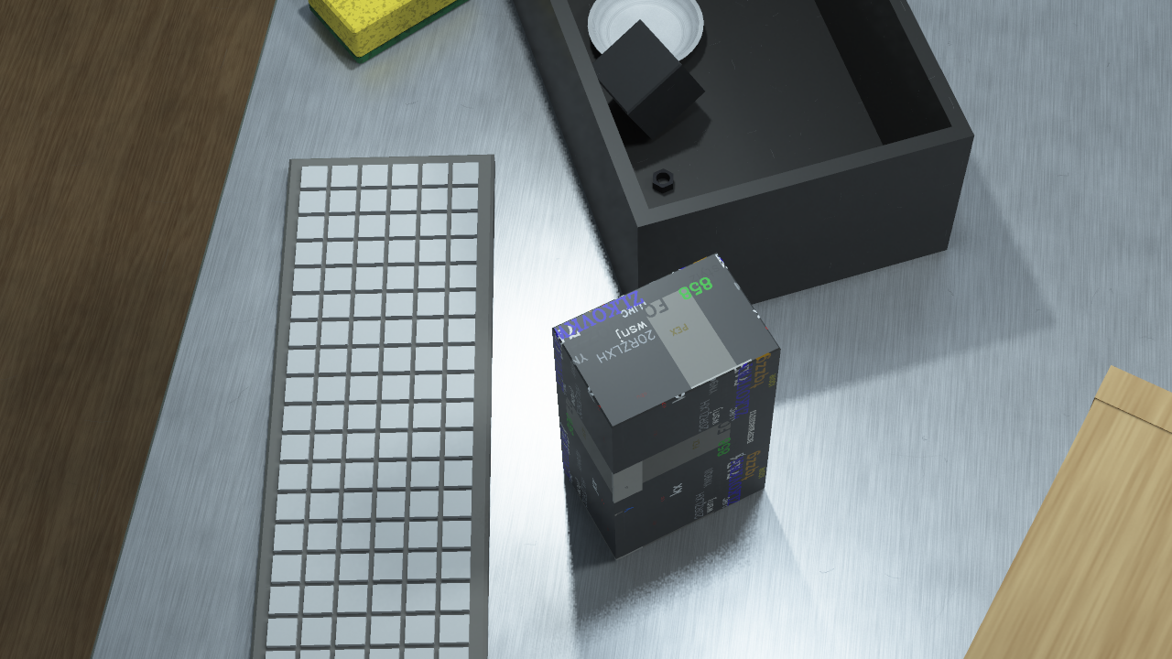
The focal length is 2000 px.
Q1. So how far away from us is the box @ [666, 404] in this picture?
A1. 1.00 meters

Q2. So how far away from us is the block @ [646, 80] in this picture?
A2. 1.24 meters

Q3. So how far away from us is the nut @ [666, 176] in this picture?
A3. 1.26 meters

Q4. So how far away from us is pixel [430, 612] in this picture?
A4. 1.11 meters

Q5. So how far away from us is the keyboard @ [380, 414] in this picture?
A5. 1.17 meters

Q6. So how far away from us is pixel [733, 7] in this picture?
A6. 1.33 meters

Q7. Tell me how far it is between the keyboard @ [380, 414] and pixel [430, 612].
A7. 0.13 meters

